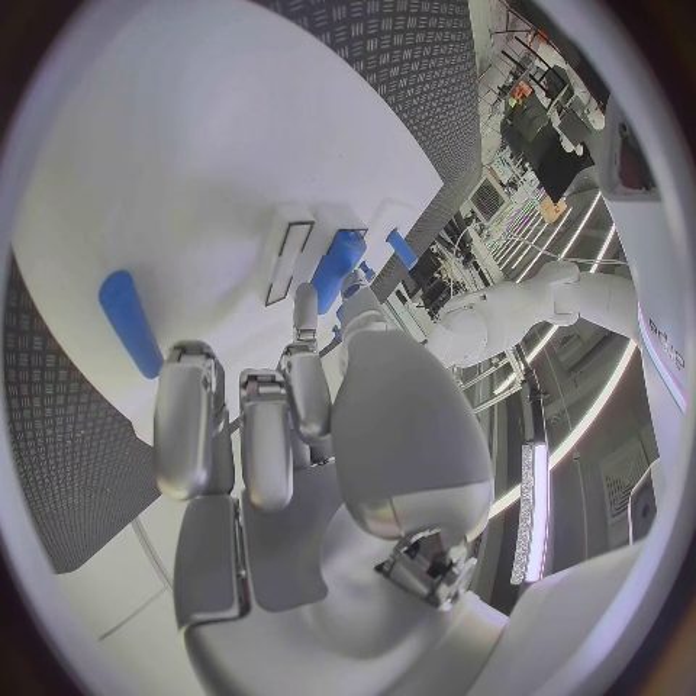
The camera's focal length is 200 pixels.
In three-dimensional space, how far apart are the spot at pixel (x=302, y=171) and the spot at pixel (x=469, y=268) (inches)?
31.5 in
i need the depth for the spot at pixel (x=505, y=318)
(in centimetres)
29.4 cm
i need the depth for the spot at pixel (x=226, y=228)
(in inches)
2.9 in
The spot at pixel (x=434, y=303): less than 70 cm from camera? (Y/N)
N
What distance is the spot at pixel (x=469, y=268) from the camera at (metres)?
0.657 m
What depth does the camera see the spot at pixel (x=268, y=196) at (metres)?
0.080 m
